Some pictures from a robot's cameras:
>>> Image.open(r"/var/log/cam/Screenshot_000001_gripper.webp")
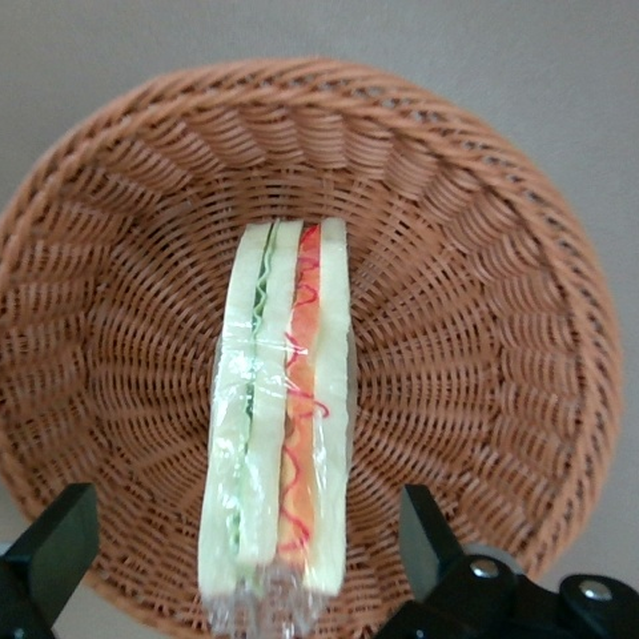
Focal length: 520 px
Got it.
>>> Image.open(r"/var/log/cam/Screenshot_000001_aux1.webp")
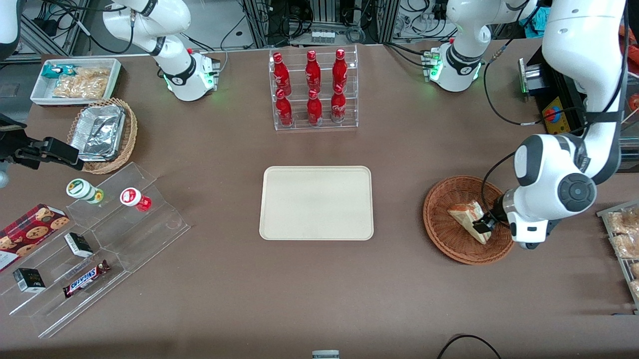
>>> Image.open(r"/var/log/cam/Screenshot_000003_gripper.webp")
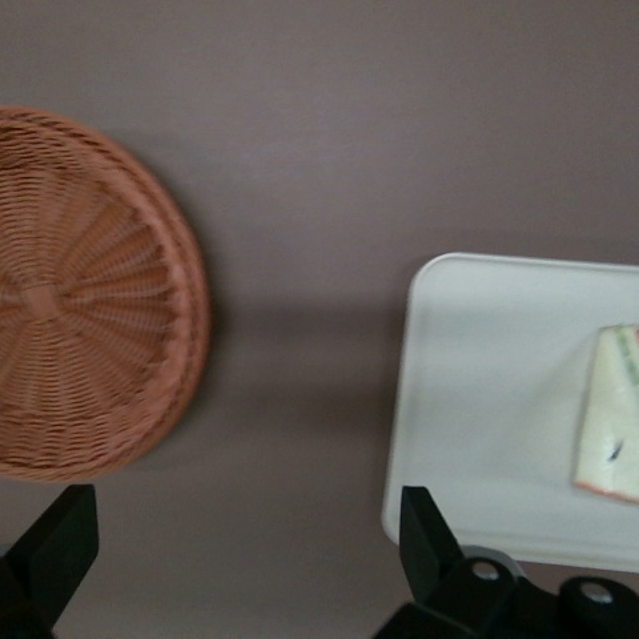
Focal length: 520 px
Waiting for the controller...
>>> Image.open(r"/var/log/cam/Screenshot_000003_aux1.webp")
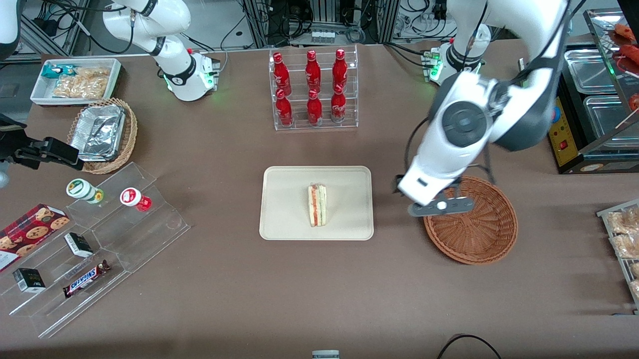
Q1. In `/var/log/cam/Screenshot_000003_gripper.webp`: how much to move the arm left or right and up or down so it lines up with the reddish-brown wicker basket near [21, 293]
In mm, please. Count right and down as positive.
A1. (-216, -34)

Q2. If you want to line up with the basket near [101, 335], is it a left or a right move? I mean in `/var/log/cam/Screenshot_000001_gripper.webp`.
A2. left

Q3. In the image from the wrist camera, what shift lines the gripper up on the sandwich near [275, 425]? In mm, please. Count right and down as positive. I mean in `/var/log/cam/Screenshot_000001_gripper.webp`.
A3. (7, -14)

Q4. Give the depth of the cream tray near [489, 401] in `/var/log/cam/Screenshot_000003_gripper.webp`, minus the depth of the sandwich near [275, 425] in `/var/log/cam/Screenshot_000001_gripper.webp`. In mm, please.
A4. 258

